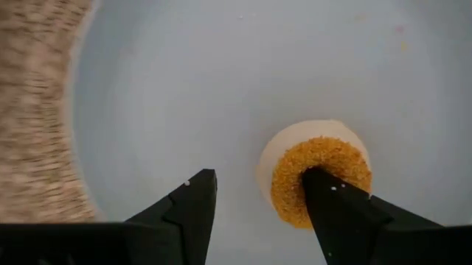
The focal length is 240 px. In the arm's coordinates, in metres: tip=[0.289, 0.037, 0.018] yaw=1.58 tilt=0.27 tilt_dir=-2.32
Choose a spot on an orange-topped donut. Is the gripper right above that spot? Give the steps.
Orange-topped donut: at (288, 178)
Going straight down, the gripper lands at: (261, 175)
Gap right in the image ≈ 0.012 m
Gap up in the image ≈ 0.003 m
Image right, in the arm's axes = (cos(yaw), sin(yaw)) = (cos(1.58), sin(1.58)) = (-0.009, 1.000)
Image up, in the arm's axes = (-sin(yaw), cos(yaw)) = (-1.000, -0.009)
Move = gap right × image right + gap up × image up = 0.012 × (-0.009, 1.000) + 0.003 × (-1.000, -0.009) = (-0.003, 0.012) m
New position = tip + move = (0.289, 0.037) + (-0.003, 0.012) = (0.286, 0.049) m
Length of the move = √((-0.003)² + 0.012²) = 0.012 m
Lined up (within 0.02 m)? 0.012 < 0.02, so yes
